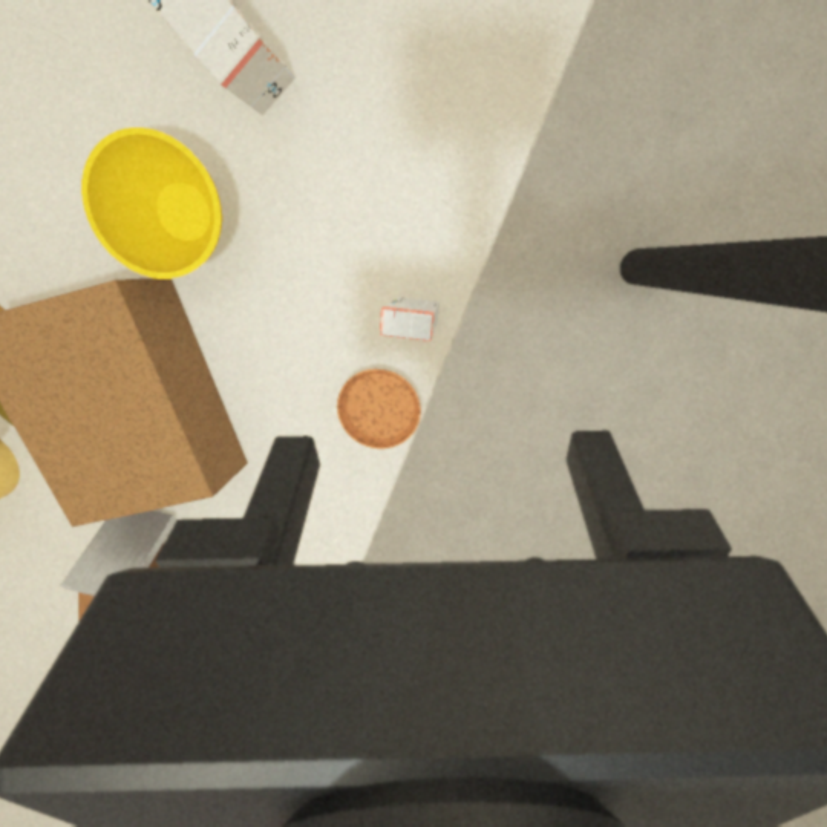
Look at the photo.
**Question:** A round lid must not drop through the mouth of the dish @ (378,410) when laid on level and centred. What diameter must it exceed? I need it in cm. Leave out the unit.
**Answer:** 6.5

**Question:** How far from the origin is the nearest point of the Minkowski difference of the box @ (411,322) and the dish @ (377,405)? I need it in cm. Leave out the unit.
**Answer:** 3.9

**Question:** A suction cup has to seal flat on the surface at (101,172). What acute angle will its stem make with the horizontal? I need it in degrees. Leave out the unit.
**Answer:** 21

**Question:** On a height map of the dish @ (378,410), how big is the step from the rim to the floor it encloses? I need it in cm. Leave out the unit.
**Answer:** 0.9

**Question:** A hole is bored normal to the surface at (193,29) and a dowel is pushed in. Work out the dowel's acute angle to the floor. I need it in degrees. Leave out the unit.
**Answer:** 90

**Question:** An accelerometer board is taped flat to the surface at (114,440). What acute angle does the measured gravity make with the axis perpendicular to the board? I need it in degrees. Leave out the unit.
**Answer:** 0

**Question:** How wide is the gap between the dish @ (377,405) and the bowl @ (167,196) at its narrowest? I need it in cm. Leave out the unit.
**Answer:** 12.5

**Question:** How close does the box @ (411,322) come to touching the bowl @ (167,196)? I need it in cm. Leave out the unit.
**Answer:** 11.9

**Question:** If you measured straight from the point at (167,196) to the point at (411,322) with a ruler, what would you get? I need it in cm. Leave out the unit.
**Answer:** 21.1

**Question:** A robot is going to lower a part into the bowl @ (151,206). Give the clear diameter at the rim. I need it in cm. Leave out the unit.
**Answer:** 8.2

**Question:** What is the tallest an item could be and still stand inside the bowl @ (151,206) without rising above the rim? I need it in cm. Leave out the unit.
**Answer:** 3.6

